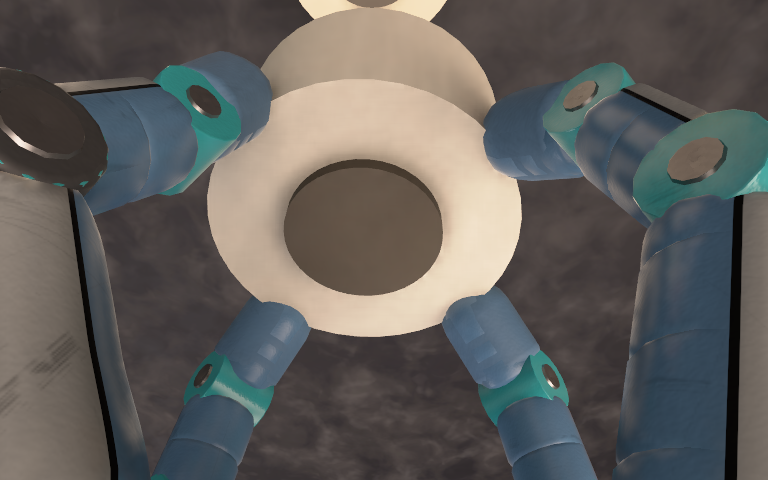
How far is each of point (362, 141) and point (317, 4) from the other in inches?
10.72

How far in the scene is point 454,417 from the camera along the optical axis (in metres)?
0.652

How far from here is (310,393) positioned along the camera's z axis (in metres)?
0.633

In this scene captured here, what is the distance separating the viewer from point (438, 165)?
11.1 centimetres

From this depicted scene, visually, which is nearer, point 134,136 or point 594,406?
point 134,136

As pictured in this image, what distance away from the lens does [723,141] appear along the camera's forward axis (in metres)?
0.064

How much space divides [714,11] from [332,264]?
0.380 meters

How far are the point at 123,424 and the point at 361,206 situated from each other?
0.225 feet

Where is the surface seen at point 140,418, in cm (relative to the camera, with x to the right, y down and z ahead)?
(-26.0, 19.1, 66.5)

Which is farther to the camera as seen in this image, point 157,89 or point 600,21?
point 600,21

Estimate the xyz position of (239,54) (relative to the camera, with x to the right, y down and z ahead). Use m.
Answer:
(-0.097, -0.125, 0.418)

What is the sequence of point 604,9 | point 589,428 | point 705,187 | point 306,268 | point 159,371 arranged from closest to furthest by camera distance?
point 705,187 < point 306,268 < point 604,9 < point 159,371 < point 589,428

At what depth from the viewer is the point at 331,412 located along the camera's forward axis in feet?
2.137

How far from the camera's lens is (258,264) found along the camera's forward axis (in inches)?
4.98

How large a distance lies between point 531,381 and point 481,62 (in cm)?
33.1

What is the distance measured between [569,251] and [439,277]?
1.351 feet

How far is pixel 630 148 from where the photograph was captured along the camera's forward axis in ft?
0.246

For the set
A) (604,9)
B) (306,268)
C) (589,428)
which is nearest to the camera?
(306,268)

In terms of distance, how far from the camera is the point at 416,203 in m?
0.113

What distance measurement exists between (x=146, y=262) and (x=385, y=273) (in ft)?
1.499

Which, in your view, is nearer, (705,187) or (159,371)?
(705,187)

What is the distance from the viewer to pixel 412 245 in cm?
11.9

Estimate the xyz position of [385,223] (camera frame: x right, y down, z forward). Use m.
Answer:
(0.000, -0.003, 0.116)
